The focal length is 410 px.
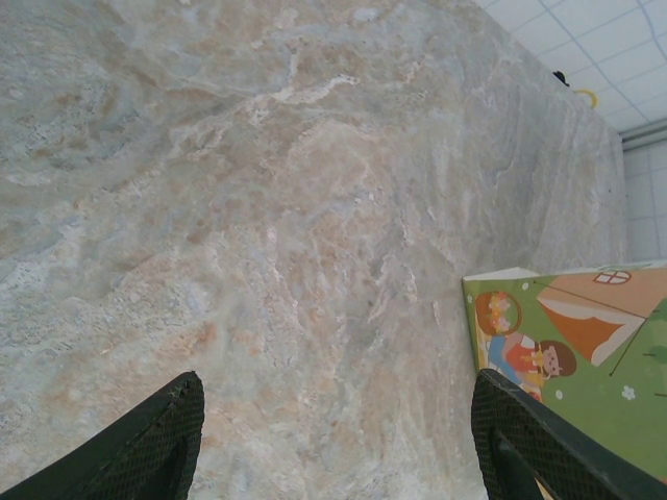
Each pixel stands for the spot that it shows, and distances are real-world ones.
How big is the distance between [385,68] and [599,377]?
1.014ft

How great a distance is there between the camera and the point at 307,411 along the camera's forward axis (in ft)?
0.922

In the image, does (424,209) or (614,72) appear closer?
(424,209)

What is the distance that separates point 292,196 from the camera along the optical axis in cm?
29.6

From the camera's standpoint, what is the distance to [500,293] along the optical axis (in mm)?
362

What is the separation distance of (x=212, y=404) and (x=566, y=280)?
276 mm

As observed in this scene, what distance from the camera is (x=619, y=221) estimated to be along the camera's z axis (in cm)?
67.1

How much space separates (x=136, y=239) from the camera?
0.757ft

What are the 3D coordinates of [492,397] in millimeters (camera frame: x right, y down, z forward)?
(33, 30, 83)

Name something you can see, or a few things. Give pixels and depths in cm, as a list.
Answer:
- table (261,208): 28.1 cm

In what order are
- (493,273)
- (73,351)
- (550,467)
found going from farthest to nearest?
(493,273)
(73,351)
(550,467)

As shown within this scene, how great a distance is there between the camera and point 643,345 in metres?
0.271

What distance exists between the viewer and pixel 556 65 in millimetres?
616

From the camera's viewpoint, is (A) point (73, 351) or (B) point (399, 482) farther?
(B) point (399, 482)

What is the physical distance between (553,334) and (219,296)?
0.257 meters

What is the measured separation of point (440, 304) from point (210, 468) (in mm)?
234

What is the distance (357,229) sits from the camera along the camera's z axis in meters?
0.330

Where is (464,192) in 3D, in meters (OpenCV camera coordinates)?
(0.136, -0.062, 0.422)
